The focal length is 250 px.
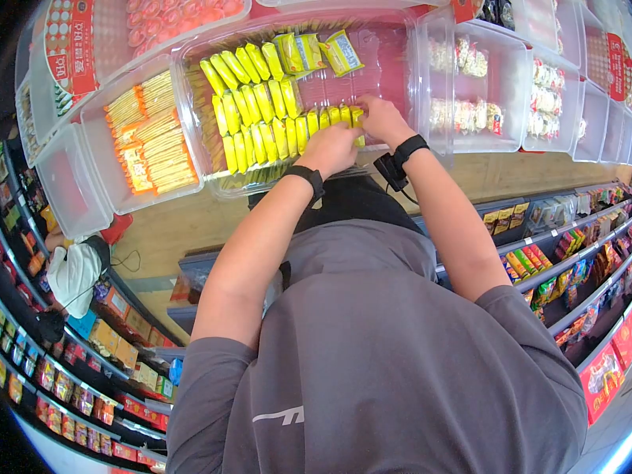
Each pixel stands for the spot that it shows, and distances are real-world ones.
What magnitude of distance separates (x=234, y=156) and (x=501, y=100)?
759 millimetres

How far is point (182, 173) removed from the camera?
0.47 meters

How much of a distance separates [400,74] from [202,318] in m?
0.62

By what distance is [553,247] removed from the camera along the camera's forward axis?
145.1cm

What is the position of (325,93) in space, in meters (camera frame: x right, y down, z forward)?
(0.016, -0.329, 0.491)

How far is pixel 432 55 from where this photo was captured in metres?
0.37

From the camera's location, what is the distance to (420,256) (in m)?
0.40

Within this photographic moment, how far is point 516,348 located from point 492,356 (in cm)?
3.1

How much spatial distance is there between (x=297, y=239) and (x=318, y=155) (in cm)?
14.9

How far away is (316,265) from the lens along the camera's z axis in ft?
1.22

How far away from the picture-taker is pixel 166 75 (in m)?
0.38

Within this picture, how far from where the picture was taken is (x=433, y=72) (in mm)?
404

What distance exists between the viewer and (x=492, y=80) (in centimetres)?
45.5

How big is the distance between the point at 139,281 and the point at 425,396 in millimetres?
2446

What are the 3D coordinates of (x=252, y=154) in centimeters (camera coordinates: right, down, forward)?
(-14.6, -18.3, 51.7)

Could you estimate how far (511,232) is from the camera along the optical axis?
1658 millimetres

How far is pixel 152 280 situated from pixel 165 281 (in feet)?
0.57

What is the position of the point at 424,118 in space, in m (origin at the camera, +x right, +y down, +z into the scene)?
(0.219, -0.244, 0.424)
